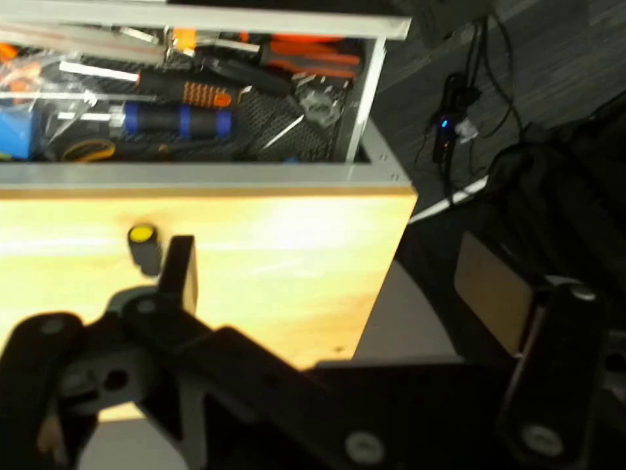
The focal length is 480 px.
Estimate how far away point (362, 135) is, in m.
0.622
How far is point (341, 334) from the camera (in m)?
0.717
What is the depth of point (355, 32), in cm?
46.0
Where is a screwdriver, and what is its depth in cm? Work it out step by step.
Pixel: (182, 87)
Edge pixels: (61, 61), (238, 99)
Apparent span = √((238 − 61)² + (99 − 61)²) = 181 px
Real span ≈ 18.6 cm
Depth = focal length × real span / apparent span = 480 × 18.6 / 181 = 49.3 cm
